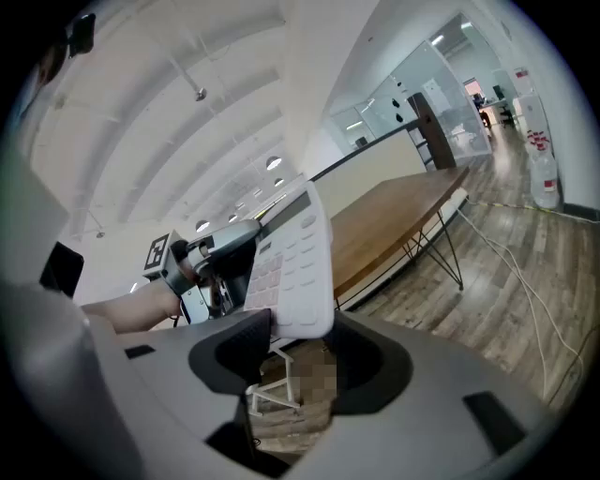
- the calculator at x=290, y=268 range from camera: 0.108 m
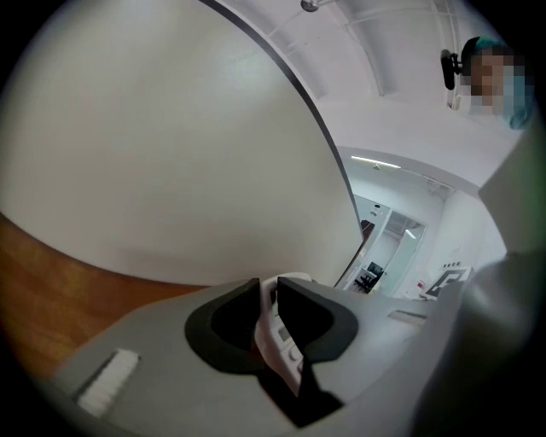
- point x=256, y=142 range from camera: 0.111 m
